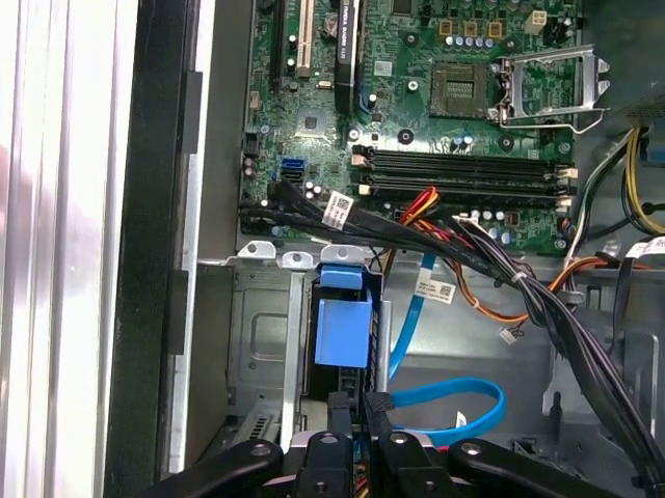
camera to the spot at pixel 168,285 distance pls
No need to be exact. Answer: Around 15 cm.
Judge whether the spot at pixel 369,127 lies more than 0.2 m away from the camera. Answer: Yes
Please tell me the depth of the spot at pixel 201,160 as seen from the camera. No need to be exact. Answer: Its depth is about 16 cm.
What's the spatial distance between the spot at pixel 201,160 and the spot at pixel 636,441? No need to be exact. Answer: Roughly 23 cm.
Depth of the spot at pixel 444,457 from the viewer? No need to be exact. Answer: Around 11 cm.
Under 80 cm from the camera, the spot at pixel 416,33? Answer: Yes
